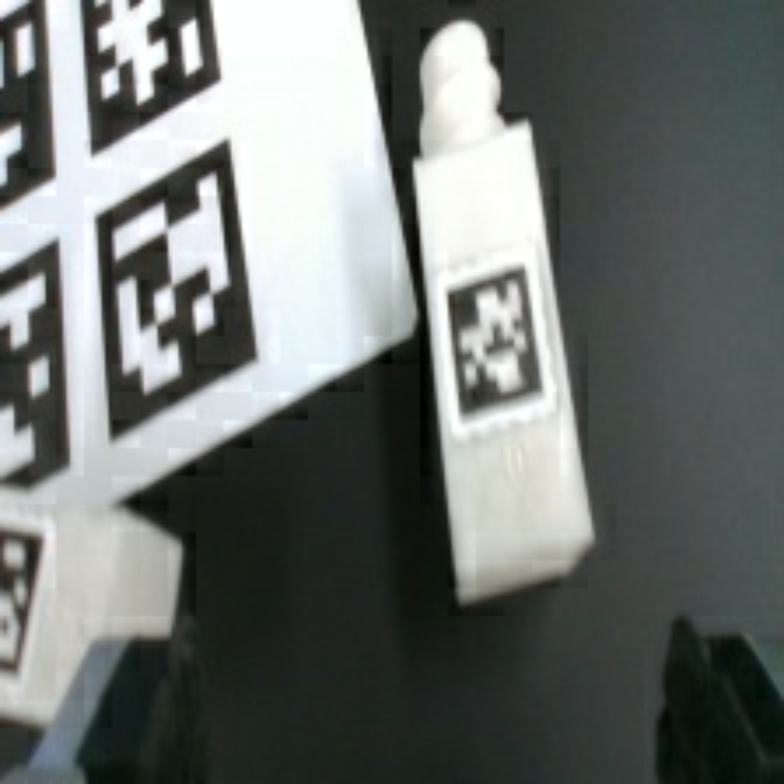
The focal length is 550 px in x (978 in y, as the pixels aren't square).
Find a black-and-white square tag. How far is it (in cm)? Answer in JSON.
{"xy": [145, 57], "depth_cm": 19.8}
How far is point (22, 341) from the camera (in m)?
0.182
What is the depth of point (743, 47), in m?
0.172
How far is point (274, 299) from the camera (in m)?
0.174
